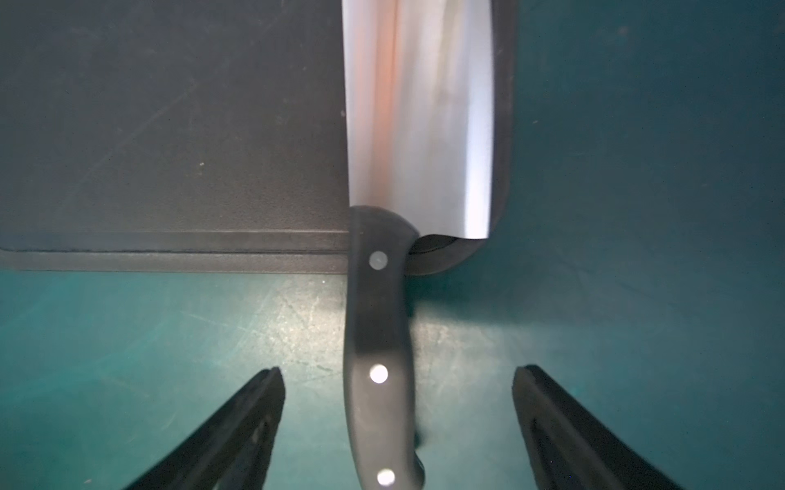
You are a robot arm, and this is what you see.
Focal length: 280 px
[request] To line the hand up with the black plastic cutting board at (173, 123), how far left or right, and how far up or down?
[reply] 0.115 m left; 0.075 m up
[request] Report fingertip-to-blade at (418, 48) range.
[reply] 0.137 m
[request] Robot: what's my move to the black handle at (377, 342) in my own frame, on all axes?
[reply] 0.011 m left; 0.001 m up; 0.023 m forward
